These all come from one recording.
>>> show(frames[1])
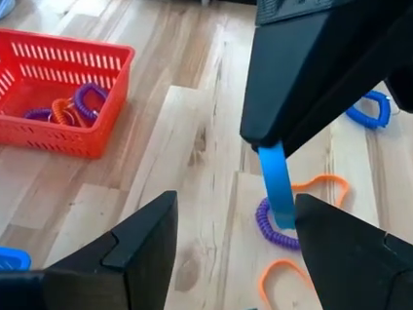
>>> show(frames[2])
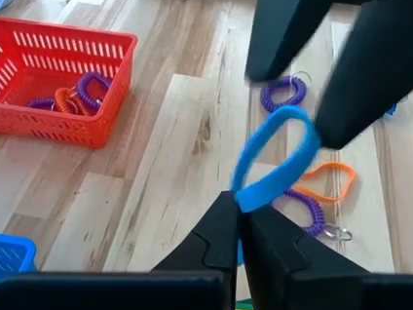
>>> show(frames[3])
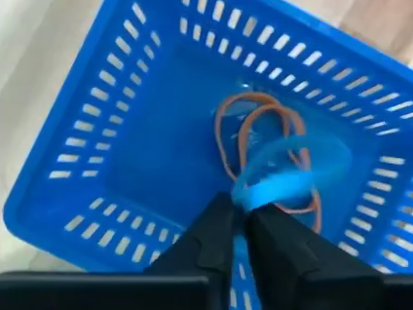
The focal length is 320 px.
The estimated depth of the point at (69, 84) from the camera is 0.11 m.
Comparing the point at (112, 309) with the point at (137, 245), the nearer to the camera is the point at (112, 309).
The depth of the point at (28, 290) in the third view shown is 0.03 m.
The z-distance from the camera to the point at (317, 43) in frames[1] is 0.08 m.
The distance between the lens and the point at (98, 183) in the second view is 0.28 m.
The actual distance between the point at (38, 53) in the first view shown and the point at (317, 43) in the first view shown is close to 0.33 m.
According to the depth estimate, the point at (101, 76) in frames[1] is 0.34 m from the camera.
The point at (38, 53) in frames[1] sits 0.33 m from the camera.
